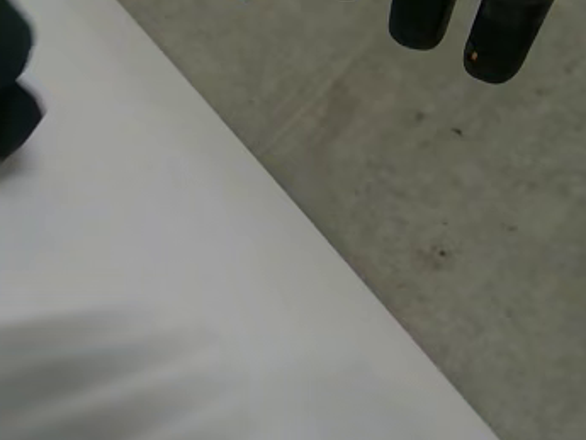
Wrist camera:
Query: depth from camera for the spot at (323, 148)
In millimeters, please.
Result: It's 715 millimeters away.
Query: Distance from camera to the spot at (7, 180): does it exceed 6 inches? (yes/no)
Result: Yes
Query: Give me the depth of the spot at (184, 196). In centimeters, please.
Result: Depth: 48.2 centimeters.
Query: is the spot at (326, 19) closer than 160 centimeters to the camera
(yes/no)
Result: Yes
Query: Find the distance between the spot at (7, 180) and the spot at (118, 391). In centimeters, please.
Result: Looks like 12.5 centimeters.
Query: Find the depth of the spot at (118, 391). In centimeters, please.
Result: The spot at (118, 391) sits about 26.8 centimeters away.
